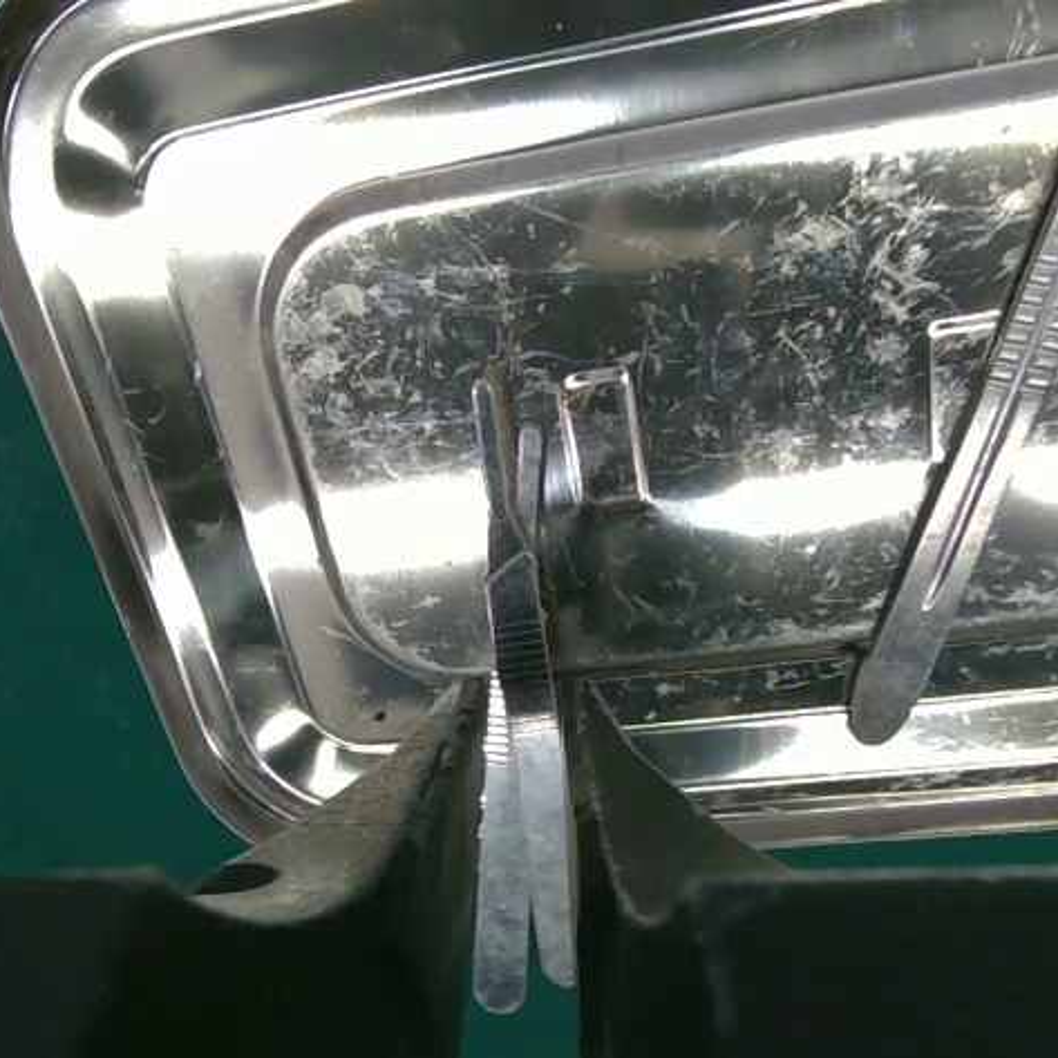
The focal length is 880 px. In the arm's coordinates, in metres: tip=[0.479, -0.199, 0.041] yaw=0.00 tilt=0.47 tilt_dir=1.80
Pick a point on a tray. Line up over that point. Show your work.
Tray: at (730, 229)
Where the gripper would land: (541, 632)
Offset right in the picture ≈ 0.030 m
Offset up in the picture ≈ 0.073 m
Picture right, in the arm's axes = (cos(yaw), sin(yaw)) = (cos(0.00), sin(0.00)) = (1.000, 0.000)
Picture up, in the arm's axes = (-sin(yaw), cos(yaw)) = (0.000, 1.000)
Move = offset right × picture right + offset up × picture up = 0.030 × (1.000, 0.000) + 0.073 × (0.000, 1.000) = (0.030, 0.073) m
New position = tip + move = (0.479, -0.199) + (0.030, 0.073) = (0.509, -0.126) m
Distance to move = √(0.030² + 0.073²) = 0.079 m
Lined up already (within 0.02 m)? 0.079 ≥ 0.02, so no
